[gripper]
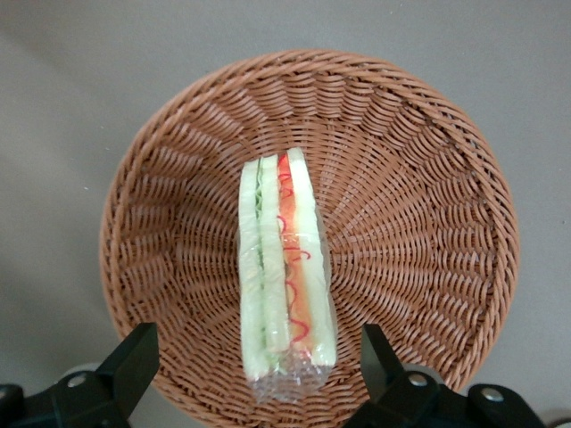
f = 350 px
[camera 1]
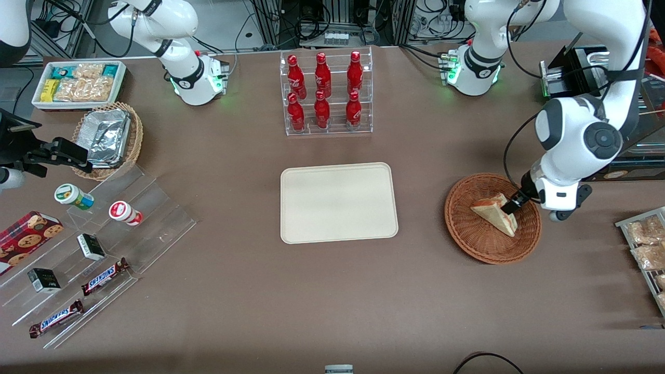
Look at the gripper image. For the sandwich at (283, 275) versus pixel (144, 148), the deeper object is pixel (144, 148).
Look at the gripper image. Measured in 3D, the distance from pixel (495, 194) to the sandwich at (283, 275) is 6.1 inches.
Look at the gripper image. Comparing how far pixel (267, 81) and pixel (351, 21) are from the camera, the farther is pixel (351, 21).
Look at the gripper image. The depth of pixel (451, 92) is 10.8 inches.
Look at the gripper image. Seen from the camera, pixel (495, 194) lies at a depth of 9.1 inches.
